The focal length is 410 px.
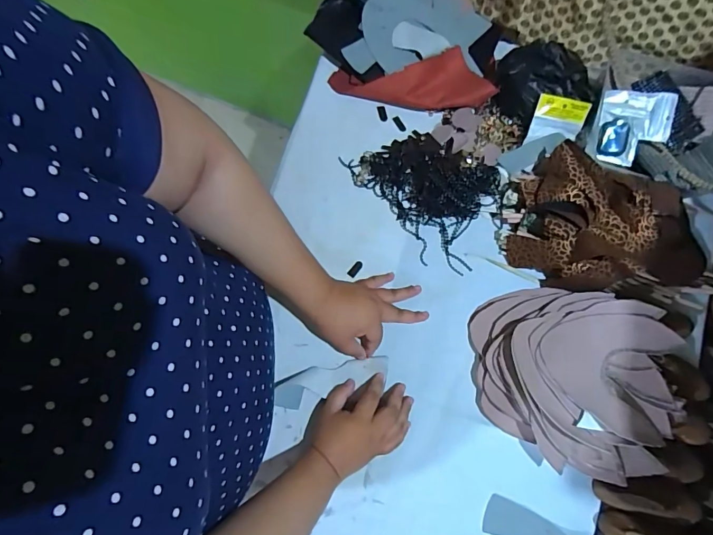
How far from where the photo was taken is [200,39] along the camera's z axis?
51.18 inches

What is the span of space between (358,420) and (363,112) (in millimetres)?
480

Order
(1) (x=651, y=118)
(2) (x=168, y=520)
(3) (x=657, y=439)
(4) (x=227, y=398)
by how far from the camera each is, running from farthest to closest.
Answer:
(1) (x=651, y=118) → (3) (x=657, y=439) → (4) (x=227, y=398) → (2) (x=168, y=520)

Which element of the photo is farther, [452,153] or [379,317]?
[452,153]

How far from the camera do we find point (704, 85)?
25.01 inches

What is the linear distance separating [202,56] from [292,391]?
1.25 meters

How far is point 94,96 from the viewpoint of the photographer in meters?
0.26

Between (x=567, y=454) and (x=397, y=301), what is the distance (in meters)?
0.30

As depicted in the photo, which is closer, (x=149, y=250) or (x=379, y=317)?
(x=149, y=250)

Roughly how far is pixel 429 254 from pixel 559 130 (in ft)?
0.88

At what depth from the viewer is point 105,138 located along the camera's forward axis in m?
0.27

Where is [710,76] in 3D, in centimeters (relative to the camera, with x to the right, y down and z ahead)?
(54.6, -29.6, 63.4)

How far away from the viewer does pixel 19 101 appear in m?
0.22

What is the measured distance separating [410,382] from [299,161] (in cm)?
38.5

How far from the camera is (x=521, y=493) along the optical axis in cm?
56.8

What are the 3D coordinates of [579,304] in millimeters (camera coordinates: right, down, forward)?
(315, 53, 577)

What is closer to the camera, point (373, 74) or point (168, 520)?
point (168, 520)

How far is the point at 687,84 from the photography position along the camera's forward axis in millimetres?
649

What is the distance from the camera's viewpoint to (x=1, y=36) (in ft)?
0.69

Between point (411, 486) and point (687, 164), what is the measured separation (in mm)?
612

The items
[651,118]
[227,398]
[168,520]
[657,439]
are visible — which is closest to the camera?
[168,520]

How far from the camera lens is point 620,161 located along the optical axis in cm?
63.2

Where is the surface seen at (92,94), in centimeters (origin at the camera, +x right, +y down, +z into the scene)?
(-16.9, -11.1, 26.1)
